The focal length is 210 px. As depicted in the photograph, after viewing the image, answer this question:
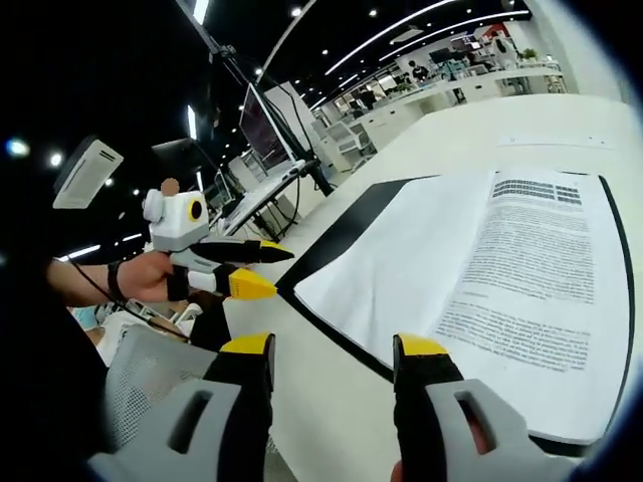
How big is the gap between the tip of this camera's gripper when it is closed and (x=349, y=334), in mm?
75

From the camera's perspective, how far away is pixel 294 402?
166mm

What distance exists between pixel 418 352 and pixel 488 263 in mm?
131

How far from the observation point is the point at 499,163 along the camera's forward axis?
0.249m

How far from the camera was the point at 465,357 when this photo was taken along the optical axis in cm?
11.0

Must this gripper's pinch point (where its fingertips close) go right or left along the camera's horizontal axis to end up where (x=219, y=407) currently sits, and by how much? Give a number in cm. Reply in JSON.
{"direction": "left", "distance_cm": 3.7}

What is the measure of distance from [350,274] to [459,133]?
19.88 inches

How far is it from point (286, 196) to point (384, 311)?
1826 mm

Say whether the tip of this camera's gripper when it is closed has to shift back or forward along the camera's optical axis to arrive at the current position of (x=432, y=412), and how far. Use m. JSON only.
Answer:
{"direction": "back", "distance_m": 0.084}

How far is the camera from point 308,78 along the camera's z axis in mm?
4240

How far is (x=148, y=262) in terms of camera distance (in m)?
0.199

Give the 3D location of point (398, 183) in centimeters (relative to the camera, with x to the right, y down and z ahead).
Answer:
(14.1, -12.8, 40.6)

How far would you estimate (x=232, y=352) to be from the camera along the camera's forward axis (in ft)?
0.264

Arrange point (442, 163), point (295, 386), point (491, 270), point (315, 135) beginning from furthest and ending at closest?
point (315, 135)
point (442, 163)
point (295, 386)
point (491, 270)

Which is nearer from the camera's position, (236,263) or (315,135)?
(236,263)

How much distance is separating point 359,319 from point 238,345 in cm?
13.8

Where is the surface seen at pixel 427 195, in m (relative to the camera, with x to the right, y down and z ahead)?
(0.155, -0.080, 0.304)

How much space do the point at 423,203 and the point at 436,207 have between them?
0.106 feet

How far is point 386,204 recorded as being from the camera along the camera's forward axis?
0.367 meters

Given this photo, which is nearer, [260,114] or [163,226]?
[163,226]

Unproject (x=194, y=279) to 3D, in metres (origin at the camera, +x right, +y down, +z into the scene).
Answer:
(-0.134, 0.034, 0.179)

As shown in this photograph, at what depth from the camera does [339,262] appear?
30.9 centimetres

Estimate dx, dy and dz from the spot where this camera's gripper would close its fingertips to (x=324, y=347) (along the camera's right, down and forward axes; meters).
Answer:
(-0.010, 0.046, 0.081)

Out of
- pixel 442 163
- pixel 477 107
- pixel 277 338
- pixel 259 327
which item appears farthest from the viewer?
pixel 477 107

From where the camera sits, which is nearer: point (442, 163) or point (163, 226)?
point (163, 226)

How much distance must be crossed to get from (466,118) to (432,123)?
184 millimetres

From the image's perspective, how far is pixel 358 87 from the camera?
427.9cm
